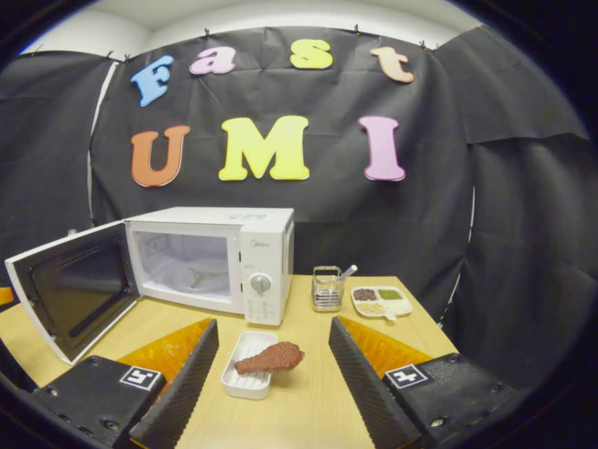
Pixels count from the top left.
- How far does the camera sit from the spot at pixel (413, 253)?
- 807mm
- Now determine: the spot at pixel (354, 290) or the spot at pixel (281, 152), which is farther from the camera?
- The spot at pixel (281, 152)
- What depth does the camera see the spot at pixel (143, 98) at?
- 707mm
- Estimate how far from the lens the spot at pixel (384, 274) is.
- 821mm
